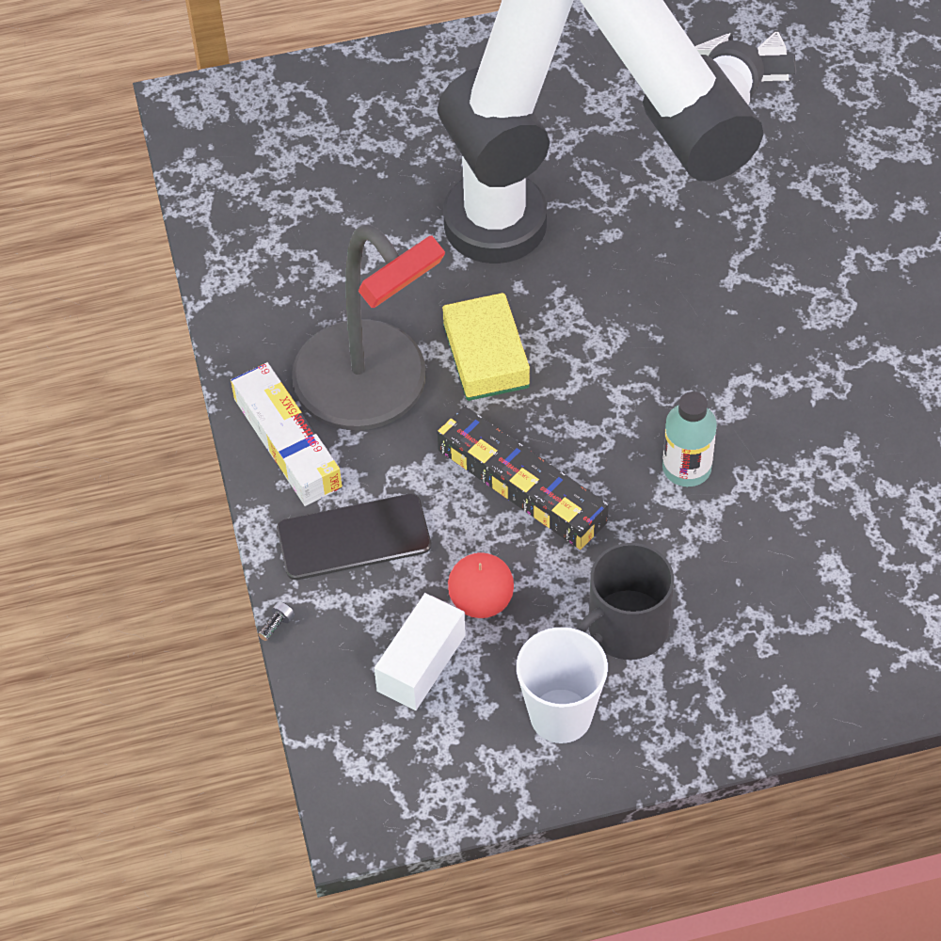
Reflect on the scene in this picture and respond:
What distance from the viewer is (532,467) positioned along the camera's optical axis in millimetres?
2357

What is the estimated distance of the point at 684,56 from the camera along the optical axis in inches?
90.50

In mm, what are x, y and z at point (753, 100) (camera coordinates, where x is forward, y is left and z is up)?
(2704, -347, 455)

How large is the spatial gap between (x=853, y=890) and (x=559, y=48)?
130.9cm

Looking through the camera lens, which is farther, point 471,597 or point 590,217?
point 590,217

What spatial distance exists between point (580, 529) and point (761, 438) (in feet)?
0.819

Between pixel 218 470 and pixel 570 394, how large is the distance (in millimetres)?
1089

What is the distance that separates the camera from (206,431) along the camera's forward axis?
3463 mm

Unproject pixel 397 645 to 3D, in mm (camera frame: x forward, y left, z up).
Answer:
(2222, 74, -176)

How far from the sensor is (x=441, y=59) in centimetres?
275.6

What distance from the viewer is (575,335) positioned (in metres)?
2.504

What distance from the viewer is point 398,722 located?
2.229 meters

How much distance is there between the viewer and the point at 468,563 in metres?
2.264

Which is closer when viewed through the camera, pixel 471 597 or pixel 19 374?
pixel 471 597

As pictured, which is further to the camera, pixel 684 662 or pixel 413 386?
pixel 413 386

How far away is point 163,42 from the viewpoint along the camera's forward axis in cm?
395.1

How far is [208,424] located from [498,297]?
108.3cm
